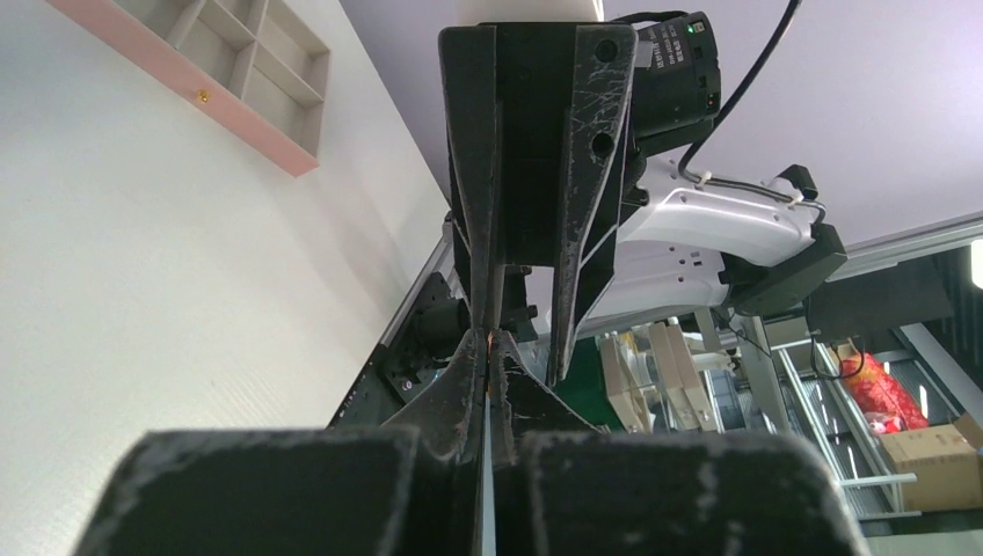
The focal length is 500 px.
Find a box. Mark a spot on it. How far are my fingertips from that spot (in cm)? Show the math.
Where the fingertips would meet: pixel (488, 339), depth: about 14.9 cm
Box: pixel (933, 452), depth: about 326.6 cm
Forward = object depth - fingertip depth = 326.6 - 14.9 = 311.7 cm
Right of the fingertips: about 291.1 cm
Down from the fingertips: about 112.3 cm
Straight-line distance = sqrt(forward^2 + right^2 + down^2) = sqrt(311.7^2 + 291.1^2 + 112.3^2) = 441.0 cm
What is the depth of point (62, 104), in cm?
30.6
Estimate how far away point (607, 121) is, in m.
0.174
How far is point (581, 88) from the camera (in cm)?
17.4
